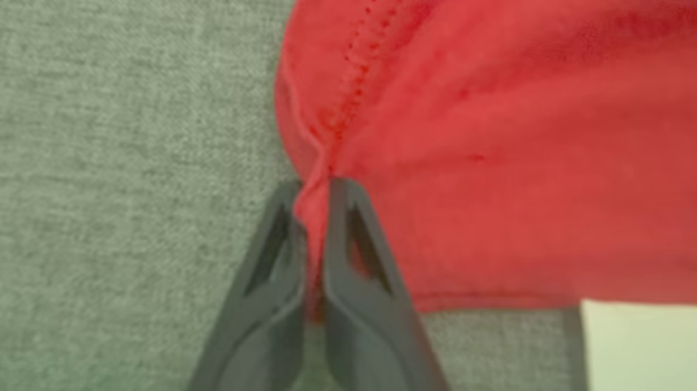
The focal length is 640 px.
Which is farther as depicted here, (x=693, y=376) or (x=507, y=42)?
(x=507, y=42)

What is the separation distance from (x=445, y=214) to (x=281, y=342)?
0.147 ft

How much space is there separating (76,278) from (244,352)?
37 millimetres

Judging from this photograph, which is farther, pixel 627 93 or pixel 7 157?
pixel 627 93

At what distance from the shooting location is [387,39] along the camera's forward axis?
124mm

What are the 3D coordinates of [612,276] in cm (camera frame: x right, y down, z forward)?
(4.6, 1.4, 11.2)

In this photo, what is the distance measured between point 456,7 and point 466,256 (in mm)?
55

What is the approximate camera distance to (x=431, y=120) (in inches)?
4.68

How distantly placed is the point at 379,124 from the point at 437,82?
0.016 meters

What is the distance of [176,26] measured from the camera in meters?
0.119

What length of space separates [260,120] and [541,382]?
0.212ft

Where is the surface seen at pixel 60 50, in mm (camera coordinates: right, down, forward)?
(-53, -27, 112)

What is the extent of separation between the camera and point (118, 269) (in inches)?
3.80

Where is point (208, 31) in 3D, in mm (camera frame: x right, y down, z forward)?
(-27, -32, 120)

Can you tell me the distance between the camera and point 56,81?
0.356ft

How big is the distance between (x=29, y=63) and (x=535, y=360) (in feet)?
0.333

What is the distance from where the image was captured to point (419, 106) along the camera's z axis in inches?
4.72

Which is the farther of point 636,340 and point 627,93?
point 627,93

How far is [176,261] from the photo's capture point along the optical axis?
9.9 centimetres

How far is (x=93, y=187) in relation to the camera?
10.1 centimetres

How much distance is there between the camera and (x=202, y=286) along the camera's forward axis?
0.320 feet
